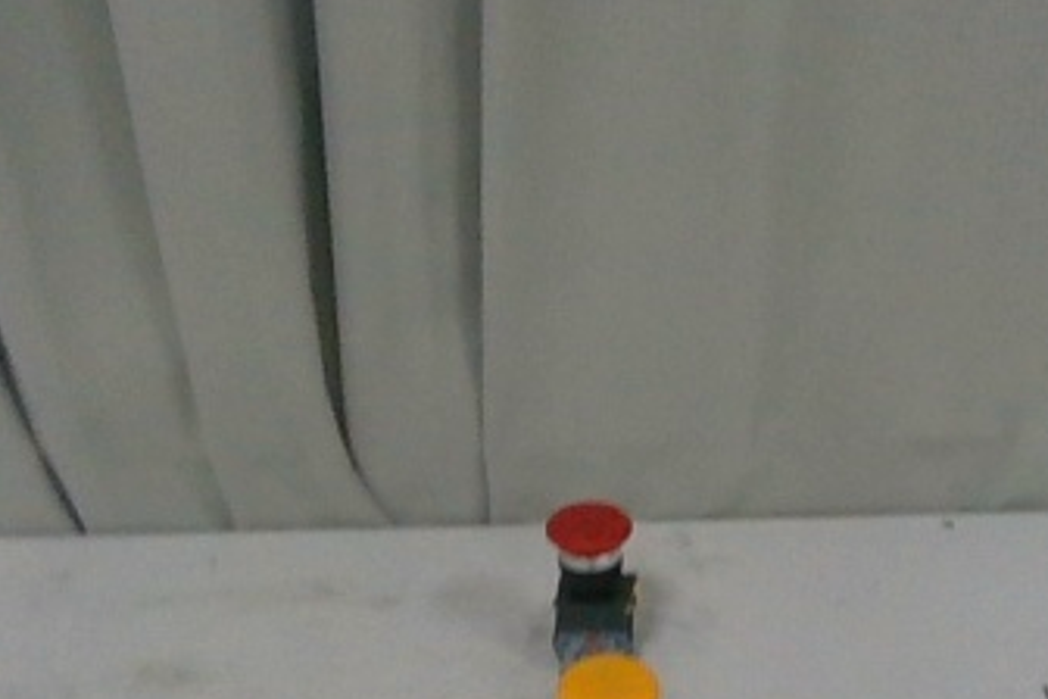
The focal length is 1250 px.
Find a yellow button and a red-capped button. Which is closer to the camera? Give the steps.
Yellow button: pixel (606, 694), depth ≈ 45.0 cm
Red-capped button: pixel (584, 532), depth ≈ 54.7 cm
Compare the depths: 45.0 < 54.7
Closer: yellow button
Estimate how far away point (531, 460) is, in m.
0.654
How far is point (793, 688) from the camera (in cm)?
56.6
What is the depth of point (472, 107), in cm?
53.8
